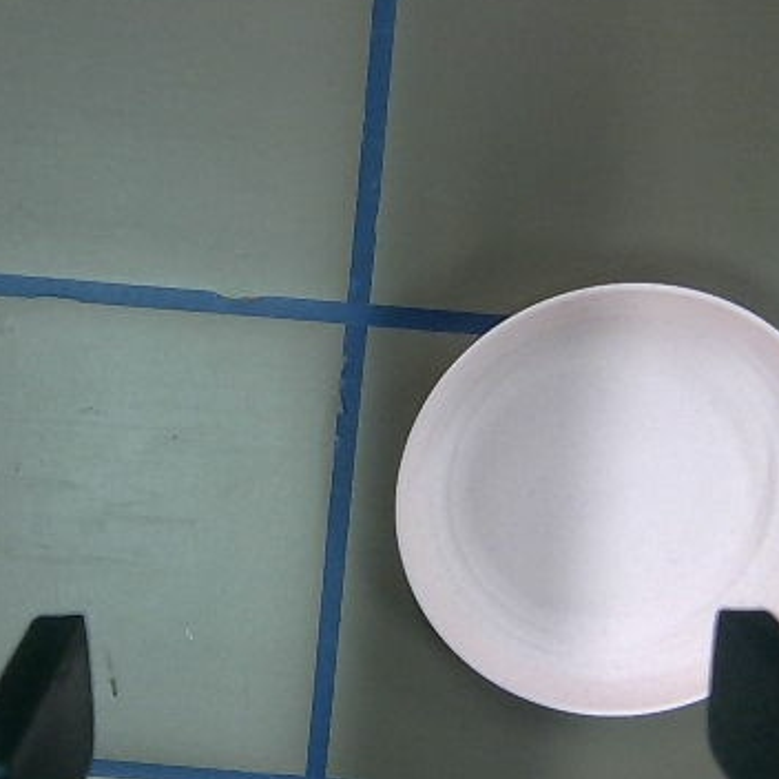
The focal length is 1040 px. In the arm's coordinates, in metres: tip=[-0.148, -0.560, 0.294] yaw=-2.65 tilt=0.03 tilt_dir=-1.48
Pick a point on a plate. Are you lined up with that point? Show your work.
Plate: at (627, 468)
Spot straight below the gripper: (356, 351)
Gap right in the image ≈ 0.123 m
Gap up in the image ≈ -0.054 m
Image right, in the arm's axes = (cos(yaw), sin(yaw)) = (cos(-2.65), sin(-2.65)) = (-0.882, -0.472)
Image up, in the arm's axes = (-sin(yaw), cos(yaw)) = (0.472, -0.882)
Move = gap right × image right + gap up × image up = 0.123 × (-0.882, -0.472) + (-0.054) × (0.472, -0.882) = (-0.134, -0.010) m
New position = tip + move = (-0.148, -0.560) + (-0.134, -0.010) = (-0.282, -0.570) m
Length of the move = √((-0.134)² + (-0.010)²) = 0.134 m
Lined up (within 0.02 m)? 0.134 ≥ 0.02, so no
